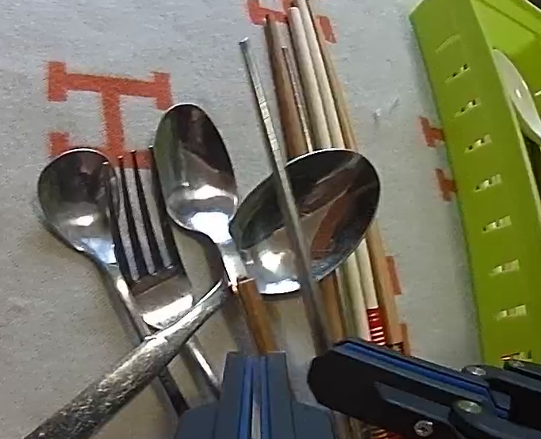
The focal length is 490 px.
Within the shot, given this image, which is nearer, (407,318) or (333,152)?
(333,152)

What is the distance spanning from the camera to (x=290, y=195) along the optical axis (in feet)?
0.53

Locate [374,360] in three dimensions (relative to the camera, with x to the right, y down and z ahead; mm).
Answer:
(30, 41, 136)

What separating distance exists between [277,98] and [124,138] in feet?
0.22

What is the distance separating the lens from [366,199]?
16.7 centimetres

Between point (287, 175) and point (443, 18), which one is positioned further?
point (443, 18)

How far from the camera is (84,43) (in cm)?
16.3

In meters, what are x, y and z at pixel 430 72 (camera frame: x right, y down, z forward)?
(0.089, -0.082, 0.253)

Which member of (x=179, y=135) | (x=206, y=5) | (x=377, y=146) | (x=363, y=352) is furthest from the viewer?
(x=377, y=146)

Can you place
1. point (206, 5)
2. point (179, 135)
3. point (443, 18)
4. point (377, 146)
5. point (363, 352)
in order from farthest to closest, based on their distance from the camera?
point (443, 18)
point (377, 146)
point (206, 5)
point (179, 135)
point (363, 352)

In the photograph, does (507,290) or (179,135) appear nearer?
(179,135)

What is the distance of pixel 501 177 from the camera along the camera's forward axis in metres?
0.21

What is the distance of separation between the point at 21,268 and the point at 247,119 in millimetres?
101

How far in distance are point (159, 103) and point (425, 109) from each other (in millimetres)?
143

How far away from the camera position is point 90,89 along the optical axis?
0.524 ft

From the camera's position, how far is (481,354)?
0.21 m

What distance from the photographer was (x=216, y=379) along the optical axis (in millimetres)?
148

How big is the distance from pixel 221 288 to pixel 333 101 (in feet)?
0.32

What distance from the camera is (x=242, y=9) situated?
0.670 feet

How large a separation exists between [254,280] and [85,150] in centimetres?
6.7

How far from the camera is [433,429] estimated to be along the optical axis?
0.383 feet

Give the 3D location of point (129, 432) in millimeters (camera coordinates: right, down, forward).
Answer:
(-42, 64, 133)

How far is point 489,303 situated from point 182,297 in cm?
14.4
